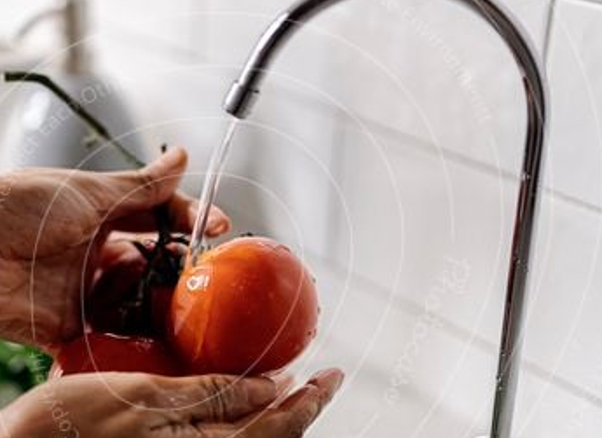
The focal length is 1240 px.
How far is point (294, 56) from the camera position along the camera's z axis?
64cm

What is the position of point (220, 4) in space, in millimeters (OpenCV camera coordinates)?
(-44, -116, 689)

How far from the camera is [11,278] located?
508 millimetres

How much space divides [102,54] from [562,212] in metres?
0.35

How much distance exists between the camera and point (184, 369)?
1.43 ft

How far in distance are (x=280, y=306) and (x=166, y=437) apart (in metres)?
0.06

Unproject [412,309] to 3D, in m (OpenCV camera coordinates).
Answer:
(0.05, 0.04, 0.60)

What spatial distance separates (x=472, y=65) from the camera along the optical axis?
1.88ft

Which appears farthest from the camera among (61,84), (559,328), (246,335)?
(61,84)

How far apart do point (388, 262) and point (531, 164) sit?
0.58 feet

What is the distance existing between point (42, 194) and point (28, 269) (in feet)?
0.11

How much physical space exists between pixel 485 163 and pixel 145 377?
0.70ft

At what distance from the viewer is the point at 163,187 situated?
501 mm

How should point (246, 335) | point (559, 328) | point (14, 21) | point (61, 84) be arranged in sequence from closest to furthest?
point (246, 335) → point (559, 328) → point (61, 84) → point (14, 21)

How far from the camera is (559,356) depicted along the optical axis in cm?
55

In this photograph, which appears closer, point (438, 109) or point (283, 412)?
point (283, 412)

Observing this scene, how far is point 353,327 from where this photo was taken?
576 millimetres

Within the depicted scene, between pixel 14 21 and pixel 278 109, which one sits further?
pixel 14 21

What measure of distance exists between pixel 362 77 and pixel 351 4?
35 mm

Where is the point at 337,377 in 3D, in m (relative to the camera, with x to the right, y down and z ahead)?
(0.01, 0.06, 0.49)

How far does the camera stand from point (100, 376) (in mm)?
442

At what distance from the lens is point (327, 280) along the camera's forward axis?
56 centimetres

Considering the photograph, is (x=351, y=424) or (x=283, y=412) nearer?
(x=283, y=412)
